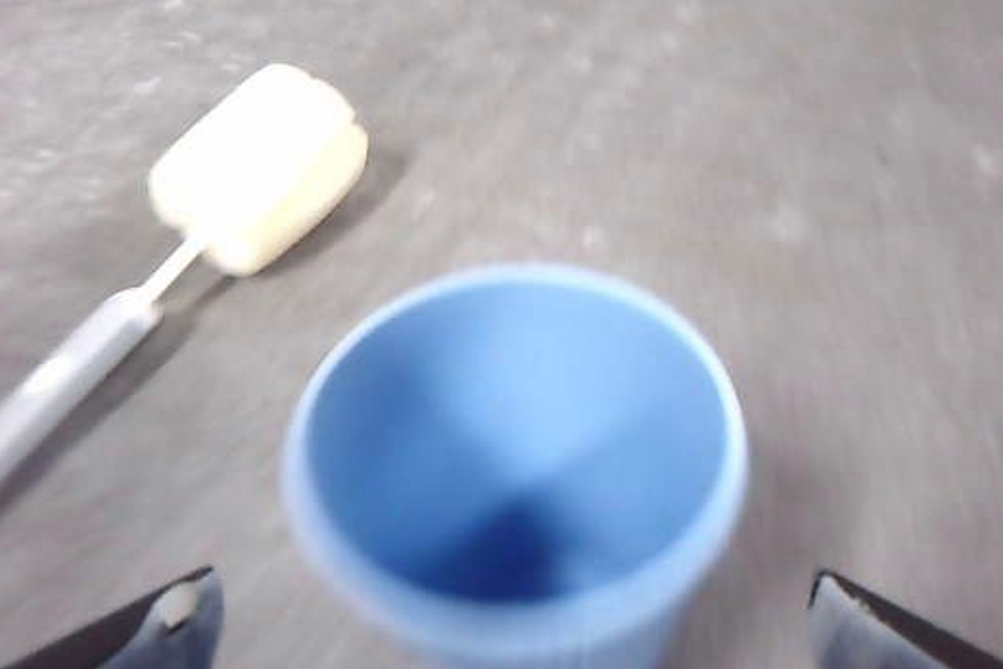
A graduated filter darkens the photo progressively toward its bottom edge. Which of the blue cup or the grey handle gets darkened more?
the blue cup

Is the left half of the image free of the grey handle?
no

If this photo were flipped vertically, which side would the grey handle be on, left or right?
left

